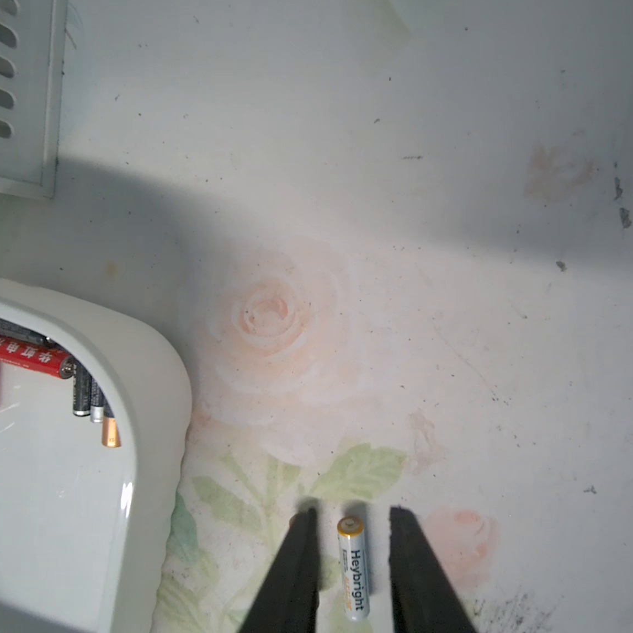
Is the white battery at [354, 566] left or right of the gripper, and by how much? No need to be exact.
Right 6 mm
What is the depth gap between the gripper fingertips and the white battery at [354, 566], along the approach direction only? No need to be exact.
55 mm
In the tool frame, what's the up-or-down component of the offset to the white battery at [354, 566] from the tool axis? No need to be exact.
Down 109 mm
